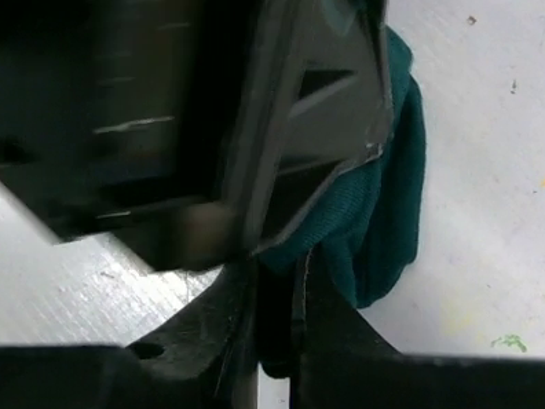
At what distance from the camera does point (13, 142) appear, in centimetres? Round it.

approximately 7 centimetres

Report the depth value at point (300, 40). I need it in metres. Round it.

approximately 0.07 metres

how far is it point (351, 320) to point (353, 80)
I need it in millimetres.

approximately 51 millimetres

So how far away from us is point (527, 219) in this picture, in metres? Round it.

approximately 0.16 metres

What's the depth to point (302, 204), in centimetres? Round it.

approximately 11 centimetres

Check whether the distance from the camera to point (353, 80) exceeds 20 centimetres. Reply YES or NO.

NO

